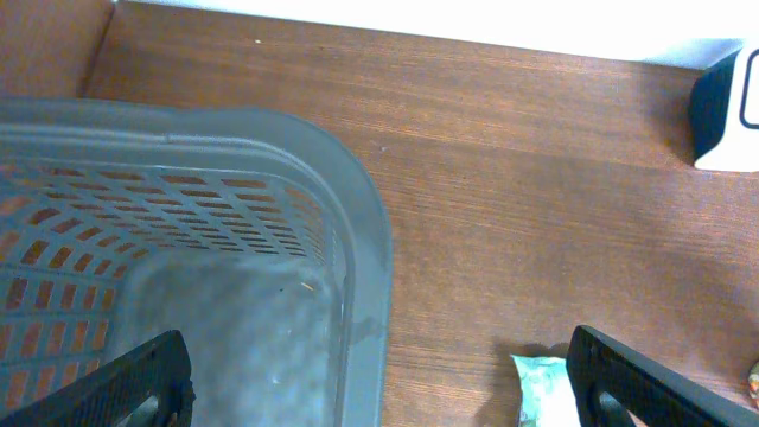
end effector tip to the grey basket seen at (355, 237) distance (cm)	7.6
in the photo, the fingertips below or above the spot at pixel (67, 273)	below
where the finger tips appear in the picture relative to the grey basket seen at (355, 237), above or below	below
